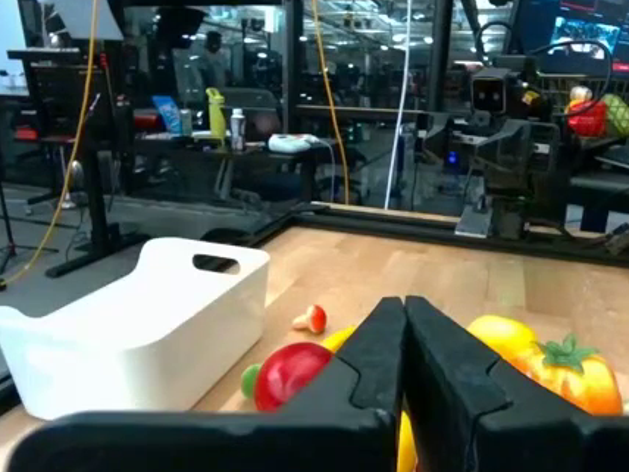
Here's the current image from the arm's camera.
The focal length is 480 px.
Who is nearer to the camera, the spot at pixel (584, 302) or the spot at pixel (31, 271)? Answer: The spot at pixel (584, 302)
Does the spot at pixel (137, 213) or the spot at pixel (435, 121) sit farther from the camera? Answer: The spot at pixel (137, 213)
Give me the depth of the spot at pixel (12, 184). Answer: 3.75 m
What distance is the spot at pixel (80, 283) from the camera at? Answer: 2.66 m
